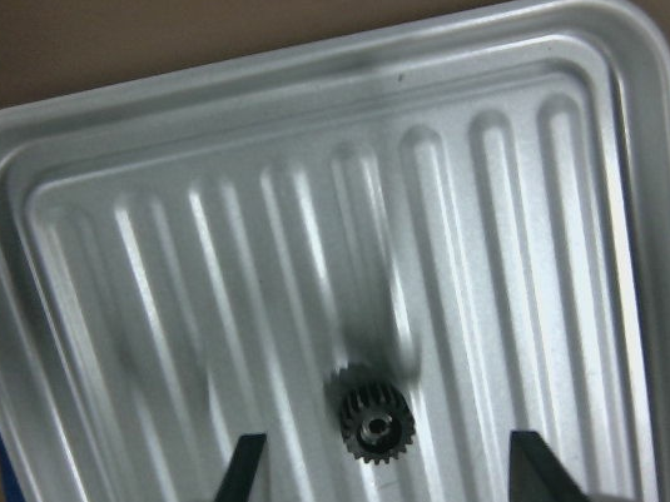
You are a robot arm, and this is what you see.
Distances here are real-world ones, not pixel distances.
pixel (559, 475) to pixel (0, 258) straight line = 6.0 in
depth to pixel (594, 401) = 7.4 in
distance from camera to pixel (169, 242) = 6.6 in
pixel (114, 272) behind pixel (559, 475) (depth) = 1.6 in
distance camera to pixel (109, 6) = 6.1 in
